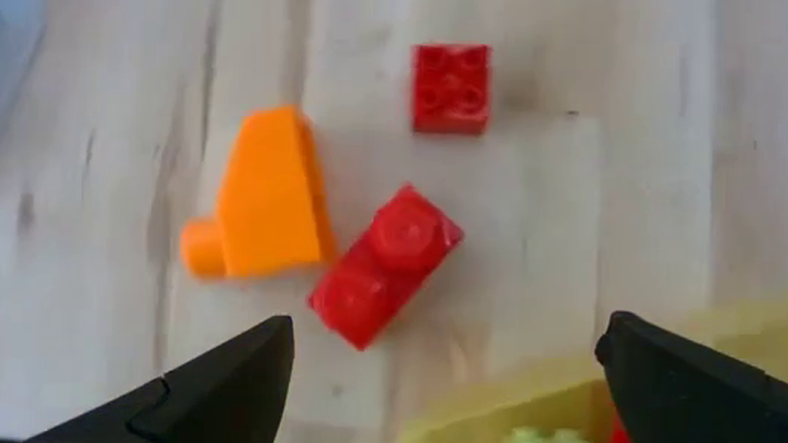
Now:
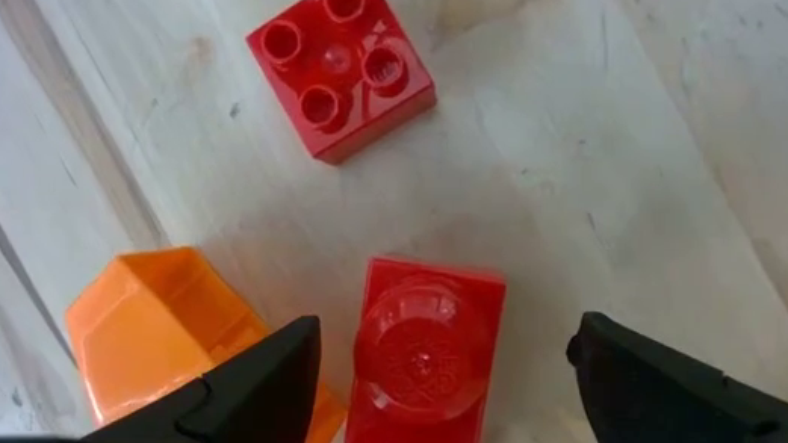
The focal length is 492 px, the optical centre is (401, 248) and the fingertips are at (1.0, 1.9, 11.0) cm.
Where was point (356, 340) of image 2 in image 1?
[379, 210]
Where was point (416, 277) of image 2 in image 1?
[425, 201]
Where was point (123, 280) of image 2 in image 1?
[285, 118]
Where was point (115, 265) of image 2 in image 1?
[288, 108]
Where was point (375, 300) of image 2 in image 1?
[397, 201]
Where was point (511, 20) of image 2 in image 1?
[545, 120]
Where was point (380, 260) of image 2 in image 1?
[411, 185]
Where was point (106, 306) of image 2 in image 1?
[270, 126]
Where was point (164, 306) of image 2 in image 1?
[297, 145]
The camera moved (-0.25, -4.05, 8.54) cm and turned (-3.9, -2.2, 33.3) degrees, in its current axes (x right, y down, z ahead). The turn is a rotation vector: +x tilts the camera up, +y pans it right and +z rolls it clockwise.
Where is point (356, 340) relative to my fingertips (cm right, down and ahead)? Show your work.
Match in image 1: (379, 210)
Lens distortion: small
With the camera's turn undone = (379, 210) rotated by (3.9, 2.2, -33.3) degrees = (370, 191)
Parallax in y = 191 − 340 = -149 px
Pixels from centre = 191 − 248 = -57 px
Depth = (focal length × move down − pixels from centre × move ahead) / parallax = (492 × (-4.05) − (-57) × 8.54) / (-149) = (-1992.6 − (-486.78)) / (-149) = -1505.82 / (-149) = 10.1 cm
Right of the camera = (x − centre x) × depth / focal length = (356 − 401) × 10.1 / 492 = -0.9 cm
Down from the camera = (y − centre y) × depth / focal length = (340 − 248) × 10.1 / 492 = 1.9 cm
From the fingertips = (right, down, depth) − fingertips = (-0.9, 1.9, 10.1) − (1.0, 1.9, 11.0) = (-1.9, 0.0, -0.9) cm
Between the fingers? yes
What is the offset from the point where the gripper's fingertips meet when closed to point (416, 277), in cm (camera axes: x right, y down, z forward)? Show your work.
Match in image 1: (425, 201)
Lens distortion: small
With the camera's turn undone = (425, 201) rotated by (3.9, 2.2, -33.3) degrees = (404, 158)
Parallax in y = 158 − 277 = -119 px
Pixels from centre = 158 − 248 = -90 px
Depth = (focal length × move down − pixels from centre × move ahead) / parallax = (492 × (-4.05) − (-90) × 8.54) / (-119) = (-1992.6 − (-768.6)) / (-119) = -1224 / (-119) = 10.3 cm
Right of the camera = (x − centre x) × depth / focal length = (416 − 401) × 10.3 / 492 = 0.3 cm
Down from the camera = (y − centre y) × depth / focal length = (277 − 248) × 10.3 / 492 = 0.6 cm
From the fingertips = (right, down, depth) − fingertips = (0.3, 0.6, 10.3) − (1.0, 1.9, 11.0) = (-0.7, -1.3, -0.7) cm
Between the fingers? maybe
